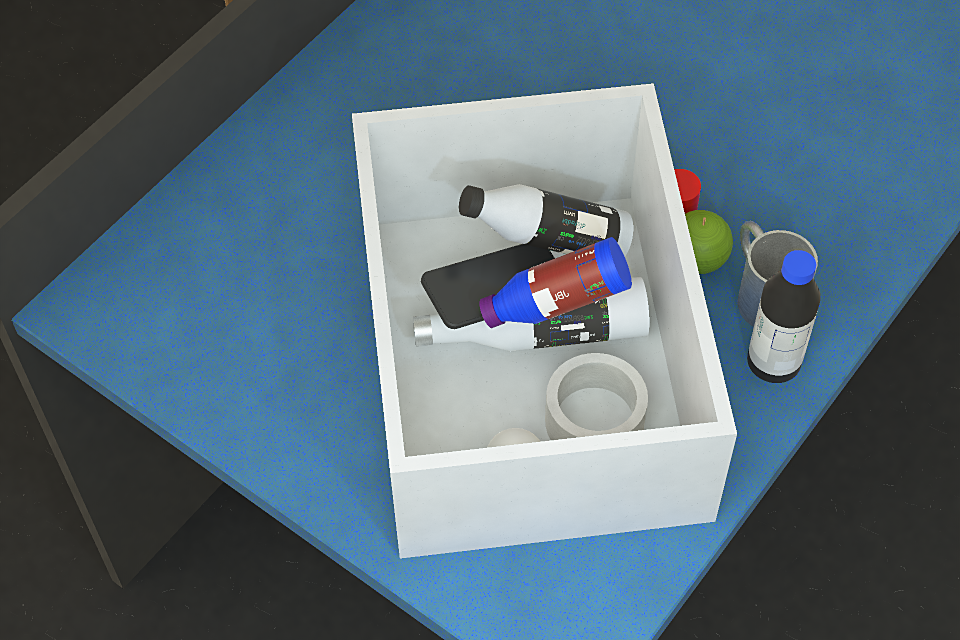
Which of these two is further from the camera: the surface at (462,29), the bottle at (560,285)? The surface at (462,29)
i need the depth for the surface at (233,241) About 1.76 meters
Please tell me the depth of the surface at (873,104) as seen from the camera. About 1.86 meters
What distance separates the surface at (16,402) from the camera? About 2.42 meters
Kindly provide the distance between the surface at (233,241) and the bottle at (560,285). About 0.41 meters
Quick check: how far is the surface at (873,104) from the surface at (295,318)? About 0.69 meters
Tell me the distance from the viewpoint to the surface at (744,246). About 1.72 meters
